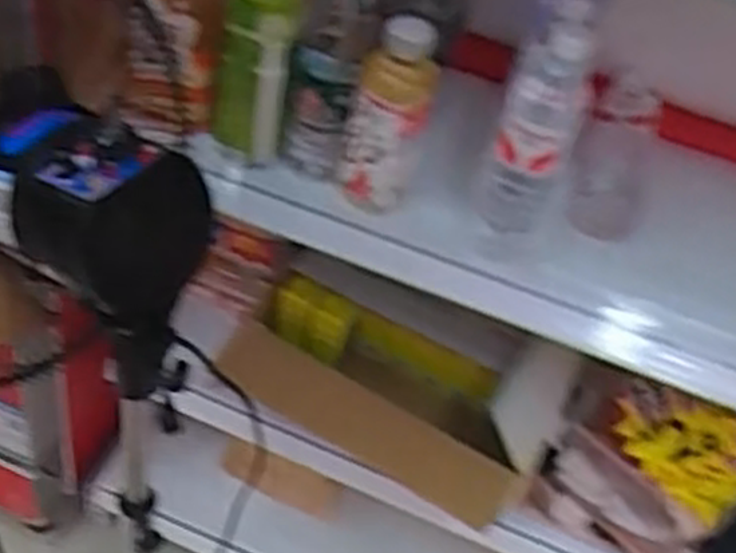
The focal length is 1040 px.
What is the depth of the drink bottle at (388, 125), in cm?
94.6
